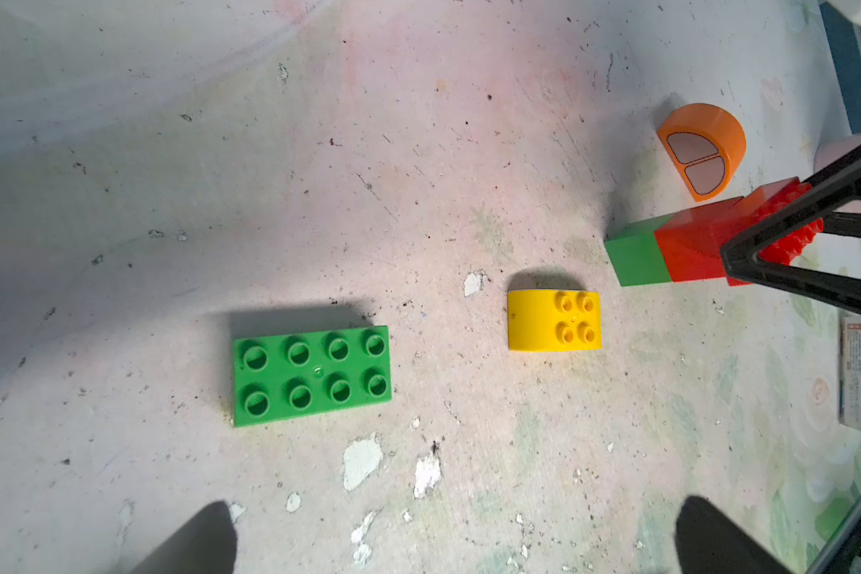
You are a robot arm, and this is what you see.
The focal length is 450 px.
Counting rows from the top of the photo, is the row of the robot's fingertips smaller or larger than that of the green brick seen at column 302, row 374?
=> The row number is larger for the robot's fingertips.
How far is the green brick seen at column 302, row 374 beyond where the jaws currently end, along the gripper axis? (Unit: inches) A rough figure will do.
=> The green brick seen at column 302, row 374: 3 in.
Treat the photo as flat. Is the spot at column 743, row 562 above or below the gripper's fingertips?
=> In the photo, the spot at column 743, row 562 is below the gripper's fingertips.
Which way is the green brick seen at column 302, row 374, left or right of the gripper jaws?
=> That's left.
